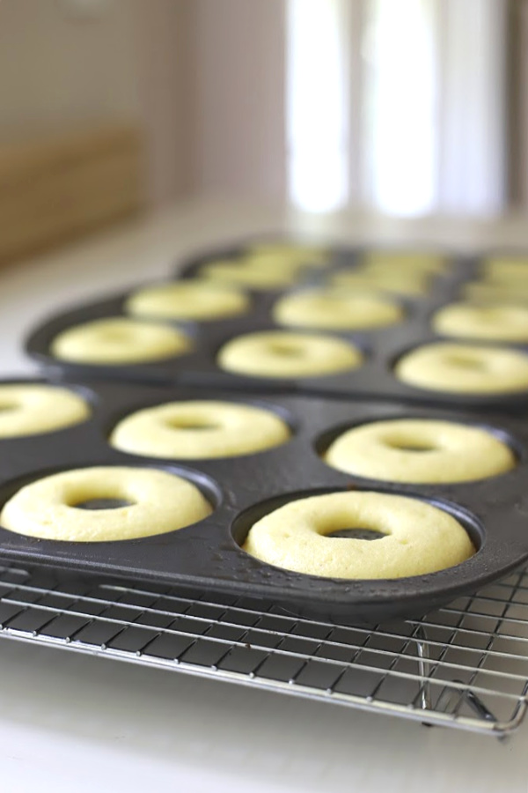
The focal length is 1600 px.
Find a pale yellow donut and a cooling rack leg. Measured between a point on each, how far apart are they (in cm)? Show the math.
Pale yellow donut: at (359, 558), depth ≈ 54.0 cm
Cooling rack leg: at (423, 668), depth ≈ 50.3 cm
Difference across the image ≈ 3.6 cm
Depth difference = 54.0 - 50.3 = 3.7 cm
Straight-line distance = √(difference across the image² + depth difference²) = √(3.6² + 3.7²) = 5.2 cm
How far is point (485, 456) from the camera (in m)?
0.637
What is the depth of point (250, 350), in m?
0.809
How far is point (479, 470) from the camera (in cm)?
62.8
